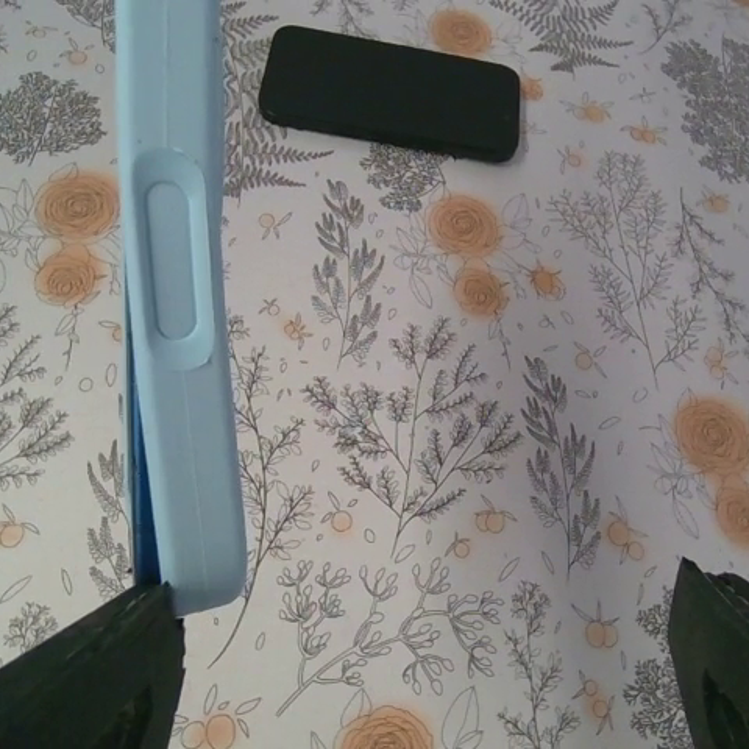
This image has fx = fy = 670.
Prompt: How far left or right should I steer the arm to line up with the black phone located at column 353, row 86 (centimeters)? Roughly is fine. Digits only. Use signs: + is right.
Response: -5

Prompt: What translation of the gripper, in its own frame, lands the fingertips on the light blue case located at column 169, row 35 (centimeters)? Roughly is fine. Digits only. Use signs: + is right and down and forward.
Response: -3, -7, 2

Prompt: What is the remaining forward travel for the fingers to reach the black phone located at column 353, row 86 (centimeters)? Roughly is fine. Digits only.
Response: 34

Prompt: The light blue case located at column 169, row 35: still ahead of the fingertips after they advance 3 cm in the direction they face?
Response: No.

